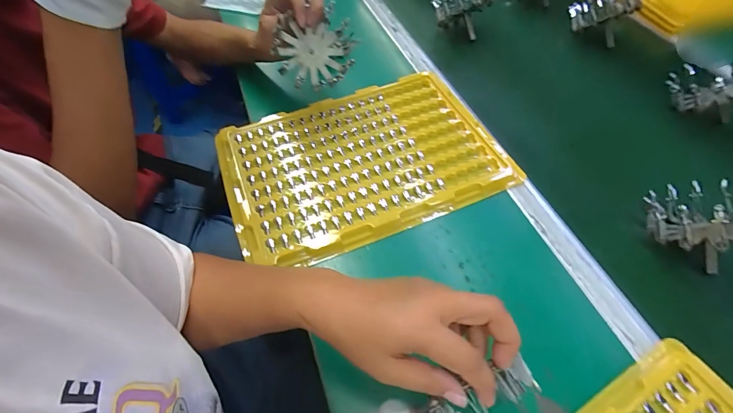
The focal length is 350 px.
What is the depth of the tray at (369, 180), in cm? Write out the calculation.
Endpoints: (238, 242), (516, 162)
Real size: about 40.7 cm
Size in pixels = sqrt((516 - 238)^2 + (242 - 162)^2) = 289 px
Depth = focal length * real size / size in pixels = 350 * 40.7 / 289 = 49.3 cm
